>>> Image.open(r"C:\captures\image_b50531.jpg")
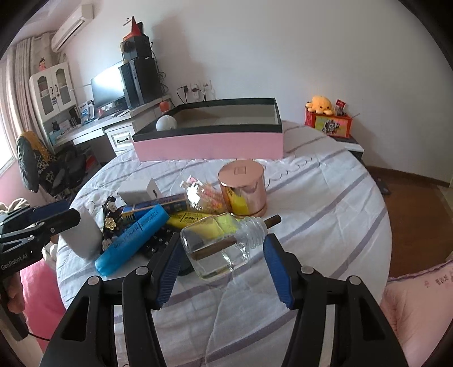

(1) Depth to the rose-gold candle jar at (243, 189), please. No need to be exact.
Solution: 15 cm
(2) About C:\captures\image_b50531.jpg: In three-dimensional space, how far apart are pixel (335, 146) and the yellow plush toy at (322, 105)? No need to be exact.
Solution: 90 cm
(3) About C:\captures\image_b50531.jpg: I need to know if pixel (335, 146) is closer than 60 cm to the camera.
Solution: yep
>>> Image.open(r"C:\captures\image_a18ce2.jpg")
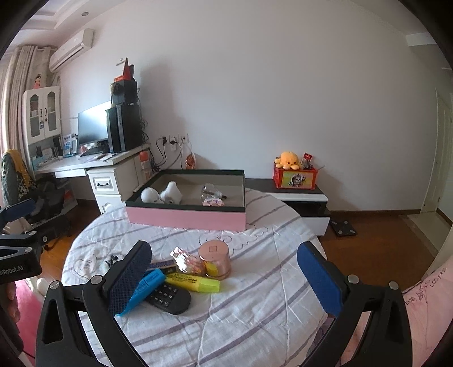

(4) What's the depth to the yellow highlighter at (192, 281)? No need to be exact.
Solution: 23 cm
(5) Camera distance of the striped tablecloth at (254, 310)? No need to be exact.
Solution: 19 cm
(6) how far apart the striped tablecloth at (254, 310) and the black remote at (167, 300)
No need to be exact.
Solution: 12 cm
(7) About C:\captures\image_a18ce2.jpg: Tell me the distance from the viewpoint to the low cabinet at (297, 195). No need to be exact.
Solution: 117 cm
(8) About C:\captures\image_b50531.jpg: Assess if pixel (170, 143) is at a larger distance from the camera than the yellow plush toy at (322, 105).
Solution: nope
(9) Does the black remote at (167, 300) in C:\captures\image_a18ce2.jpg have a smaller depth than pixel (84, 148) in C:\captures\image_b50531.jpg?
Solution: yep
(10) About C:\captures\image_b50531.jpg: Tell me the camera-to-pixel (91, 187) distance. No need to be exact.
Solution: 28 cm
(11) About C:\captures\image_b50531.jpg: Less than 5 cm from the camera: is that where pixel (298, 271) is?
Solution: nope
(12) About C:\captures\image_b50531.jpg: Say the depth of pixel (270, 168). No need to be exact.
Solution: 24 cm
